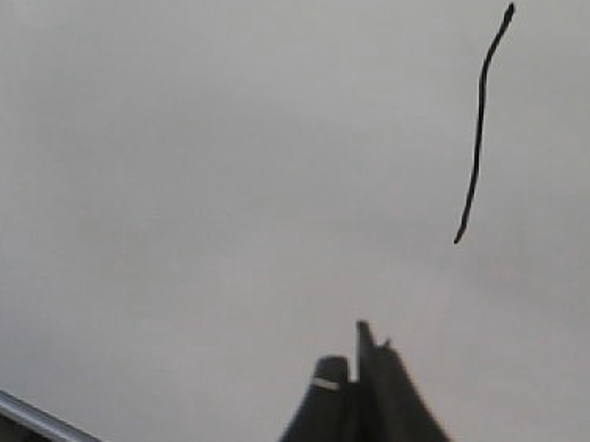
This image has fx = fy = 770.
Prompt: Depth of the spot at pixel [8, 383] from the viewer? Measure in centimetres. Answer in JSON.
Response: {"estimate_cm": 58.7}

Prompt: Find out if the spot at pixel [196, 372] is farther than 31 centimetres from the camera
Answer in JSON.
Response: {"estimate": true}

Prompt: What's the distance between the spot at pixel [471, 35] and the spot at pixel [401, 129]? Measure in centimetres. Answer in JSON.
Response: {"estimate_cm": 5.8}

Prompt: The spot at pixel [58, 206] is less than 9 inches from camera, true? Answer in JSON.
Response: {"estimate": false}

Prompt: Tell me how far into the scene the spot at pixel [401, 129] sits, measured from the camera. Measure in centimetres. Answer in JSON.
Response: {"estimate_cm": 38.9}

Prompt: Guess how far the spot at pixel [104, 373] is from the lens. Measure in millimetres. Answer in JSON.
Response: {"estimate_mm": 539}

